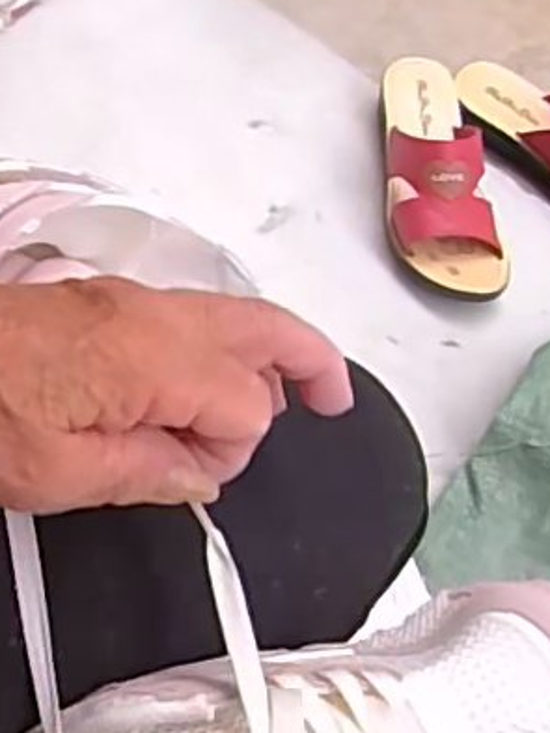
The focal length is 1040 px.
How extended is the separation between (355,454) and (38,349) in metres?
0.156

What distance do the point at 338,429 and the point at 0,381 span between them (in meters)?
0.160

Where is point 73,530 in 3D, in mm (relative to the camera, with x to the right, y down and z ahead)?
(-64, 51, 329)

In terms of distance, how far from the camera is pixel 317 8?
944mm

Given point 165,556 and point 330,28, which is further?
point 330,28

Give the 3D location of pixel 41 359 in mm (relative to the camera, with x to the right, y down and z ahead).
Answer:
(-58, -2, 258)

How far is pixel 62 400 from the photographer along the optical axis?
25.5cm

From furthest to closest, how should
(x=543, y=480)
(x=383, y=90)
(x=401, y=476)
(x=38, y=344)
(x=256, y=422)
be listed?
1. (x=383, y=90)
2. (x=543, y=480)
3. (x=401, y=476)
4. (x=256, y=422)
5. (x=38, y=344)

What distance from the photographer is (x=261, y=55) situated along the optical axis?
908 mm

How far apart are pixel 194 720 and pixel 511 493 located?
47.3cm

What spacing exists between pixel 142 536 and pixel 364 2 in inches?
29.33

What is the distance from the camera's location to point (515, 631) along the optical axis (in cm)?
35.3

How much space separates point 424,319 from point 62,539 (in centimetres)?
54.5

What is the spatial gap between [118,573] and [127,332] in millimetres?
102

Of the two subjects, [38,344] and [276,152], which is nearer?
[38,344]

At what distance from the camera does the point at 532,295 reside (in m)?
0.841

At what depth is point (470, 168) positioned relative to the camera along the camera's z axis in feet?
2.656

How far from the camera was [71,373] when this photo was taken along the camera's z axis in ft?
0.843

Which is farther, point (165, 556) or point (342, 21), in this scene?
point (342, 21)

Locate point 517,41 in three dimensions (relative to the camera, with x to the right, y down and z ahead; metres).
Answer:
(0.222, -0.298, 0.947)

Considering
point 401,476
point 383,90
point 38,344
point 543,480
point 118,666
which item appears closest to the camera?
point 38,344

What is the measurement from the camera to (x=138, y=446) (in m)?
0.280

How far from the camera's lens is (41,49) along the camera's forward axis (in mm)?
923
